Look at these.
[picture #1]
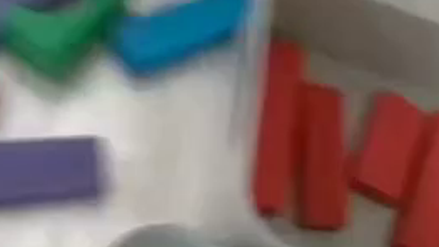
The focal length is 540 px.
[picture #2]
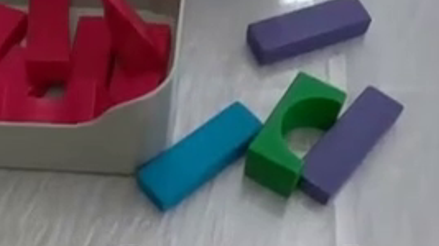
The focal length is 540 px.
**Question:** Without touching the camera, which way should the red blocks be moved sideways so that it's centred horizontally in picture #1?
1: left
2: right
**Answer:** 1

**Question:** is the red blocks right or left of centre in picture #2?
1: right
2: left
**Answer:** 2

